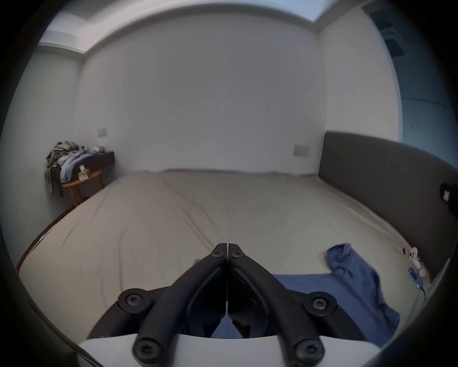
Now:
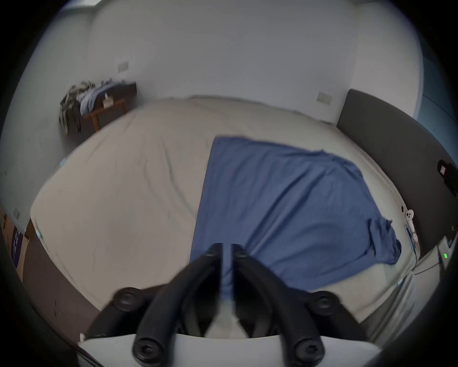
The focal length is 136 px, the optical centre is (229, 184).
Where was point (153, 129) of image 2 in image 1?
[115, 226]
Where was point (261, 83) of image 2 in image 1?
[232, 149]
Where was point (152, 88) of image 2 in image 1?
[128, 159]
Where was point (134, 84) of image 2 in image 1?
[111, 153]
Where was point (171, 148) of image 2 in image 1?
[125, 261]
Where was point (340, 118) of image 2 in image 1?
[320, 167]
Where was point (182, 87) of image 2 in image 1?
[155, 159]
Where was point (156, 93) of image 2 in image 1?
[132, 165]
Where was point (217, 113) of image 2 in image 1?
[182, 199]
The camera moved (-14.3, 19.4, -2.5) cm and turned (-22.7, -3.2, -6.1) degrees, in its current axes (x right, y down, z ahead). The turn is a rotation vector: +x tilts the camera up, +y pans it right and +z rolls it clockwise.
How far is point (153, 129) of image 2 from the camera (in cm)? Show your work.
In image 1: (115, 226)
Lens distortion: too large to triangulate
Depth: about 53.0 cm
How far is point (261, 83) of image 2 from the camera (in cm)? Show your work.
In image 1: (232, 149)
Lens distortion: too large to triangulate
Depth: about 100.7 cm
